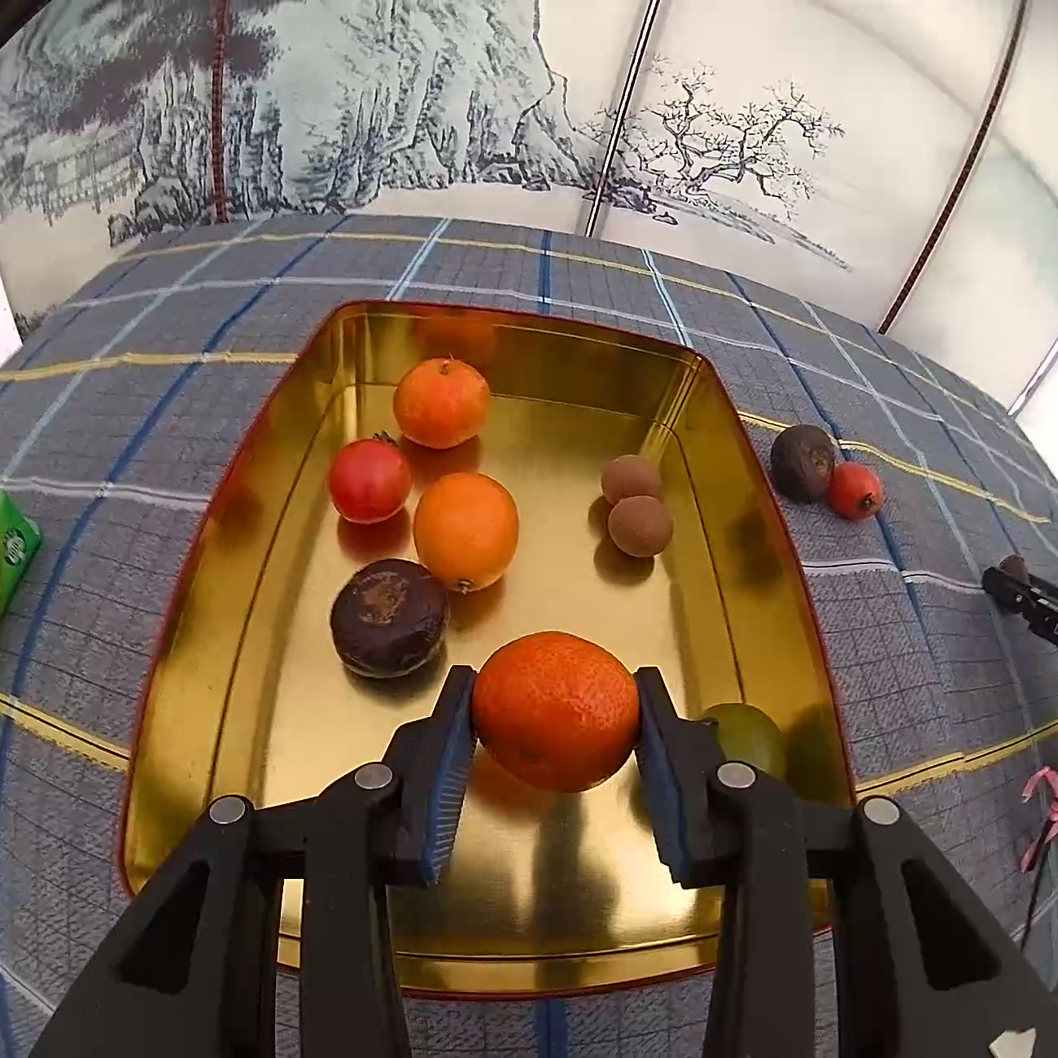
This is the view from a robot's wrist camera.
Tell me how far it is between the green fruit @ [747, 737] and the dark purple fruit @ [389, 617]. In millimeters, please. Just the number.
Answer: 106
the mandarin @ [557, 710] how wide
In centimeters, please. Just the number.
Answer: 3.4
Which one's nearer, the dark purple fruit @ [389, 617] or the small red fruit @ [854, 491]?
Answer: dark purple fruit
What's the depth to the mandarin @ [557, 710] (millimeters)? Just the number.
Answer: 93
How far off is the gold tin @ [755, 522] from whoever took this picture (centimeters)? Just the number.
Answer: 17.2
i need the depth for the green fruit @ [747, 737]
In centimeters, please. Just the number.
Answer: 12.6
